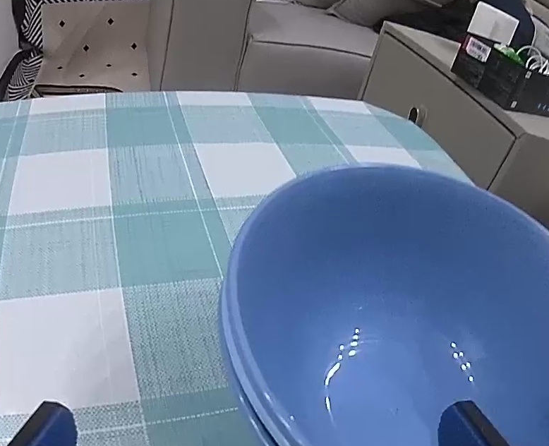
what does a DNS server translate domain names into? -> IP addresses
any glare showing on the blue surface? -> Yes, there are small bright reflections on the inside of it.
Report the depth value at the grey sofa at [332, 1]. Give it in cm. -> Around 132.7cm.
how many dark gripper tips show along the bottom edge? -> Two dark gripper tips are visible.
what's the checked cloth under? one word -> Bowl
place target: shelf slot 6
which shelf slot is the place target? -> The place target is shelf slot 6.
